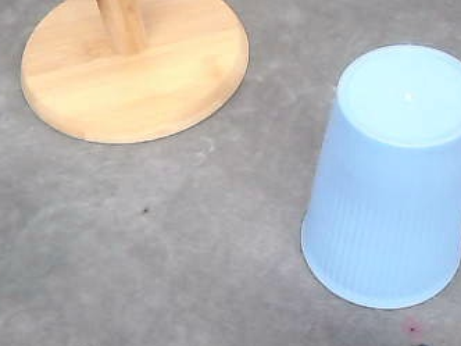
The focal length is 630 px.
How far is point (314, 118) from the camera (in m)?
0.39
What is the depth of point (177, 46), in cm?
41.2
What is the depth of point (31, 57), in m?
0.41
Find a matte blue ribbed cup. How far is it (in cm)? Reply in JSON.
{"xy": [385, 220], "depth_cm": 26.6}
